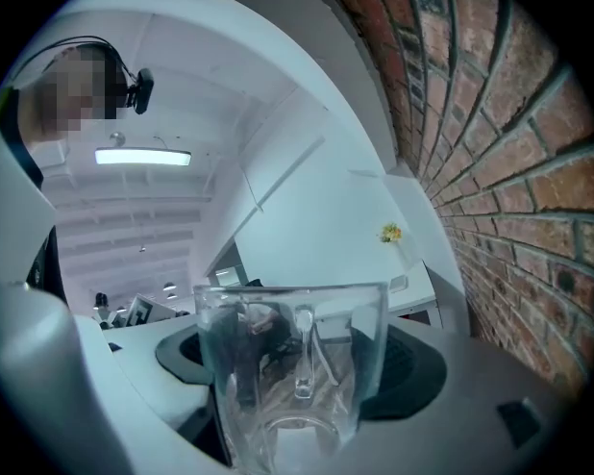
depth to the surface at x=201, y=248: 3.9 meters
the surface at x=364, y=201 distance from viewpoint: 1.1 meters
nearer the camera, the surface at x=240, y=168 or the handle at x=308, y=352: the handle at x=308, y=352
the handle at x=308, y=352 ↔ the surface at x=291, y=230 distance: 1.6 meters
